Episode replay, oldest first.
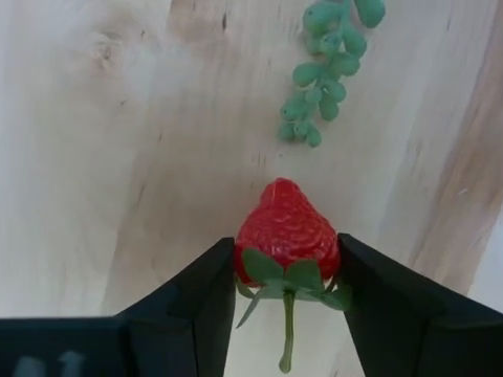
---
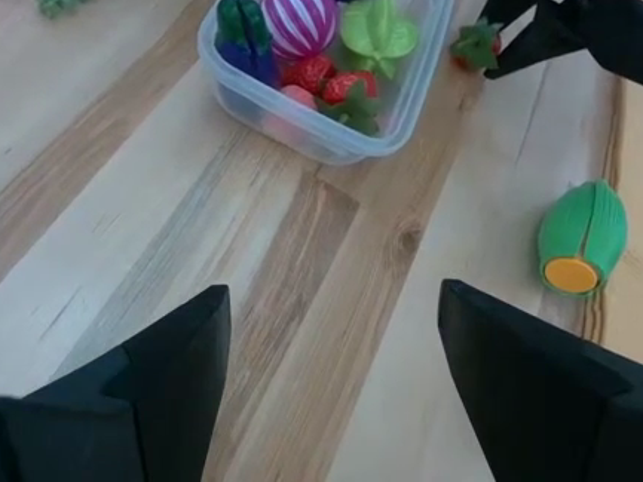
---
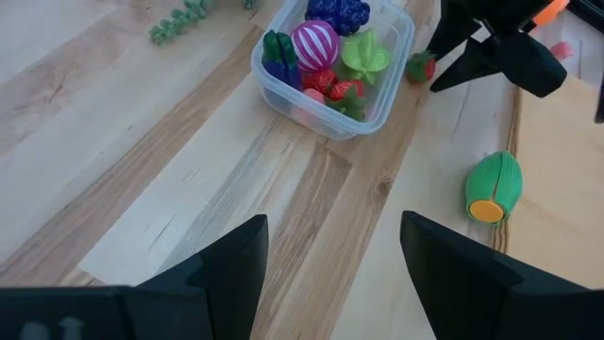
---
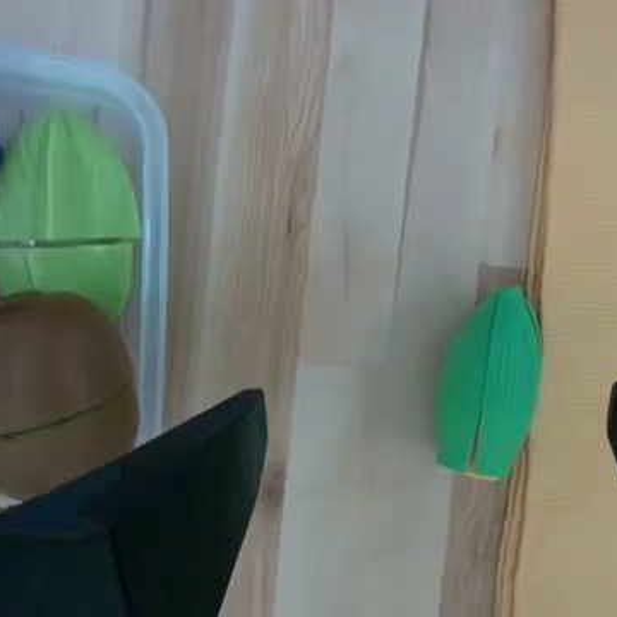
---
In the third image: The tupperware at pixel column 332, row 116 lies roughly 14.7 cm from the fingertips.
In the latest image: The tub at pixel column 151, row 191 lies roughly 13.3 cm from the fingertips.
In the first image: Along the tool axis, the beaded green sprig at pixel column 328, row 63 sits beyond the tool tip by 1.5 cm.
